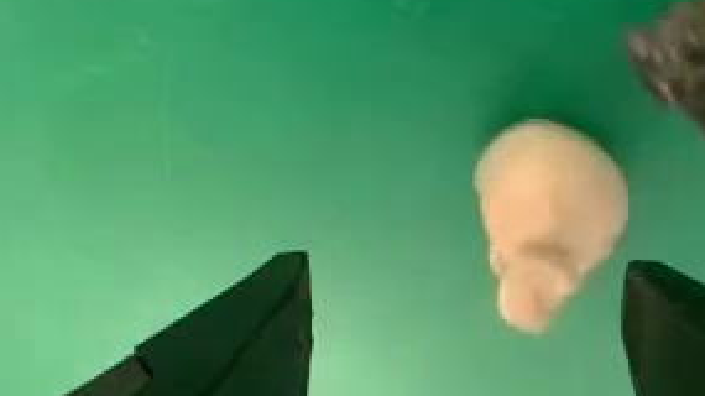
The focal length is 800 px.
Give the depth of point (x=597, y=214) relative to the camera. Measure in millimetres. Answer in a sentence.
In this image, the depth of point (x=597, y=214) is roughly 101mm.

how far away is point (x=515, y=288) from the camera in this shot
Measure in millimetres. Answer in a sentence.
Relative to the camera, point (x=515, y=288) sits at a depth of 102mm.

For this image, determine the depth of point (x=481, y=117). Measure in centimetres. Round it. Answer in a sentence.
From where the picture was taken, point (x=481, y=117) is about 11cm away.

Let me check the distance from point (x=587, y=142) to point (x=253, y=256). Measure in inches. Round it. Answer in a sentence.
Between point (x=587, y=142) and point (x=253, y=256), the distance is 2in.

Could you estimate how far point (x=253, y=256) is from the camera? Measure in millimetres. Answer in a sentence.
In camera coordinates, point (x=253, y=256) has a depth of 127mm.

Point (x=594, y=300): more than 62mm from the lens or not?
Yes

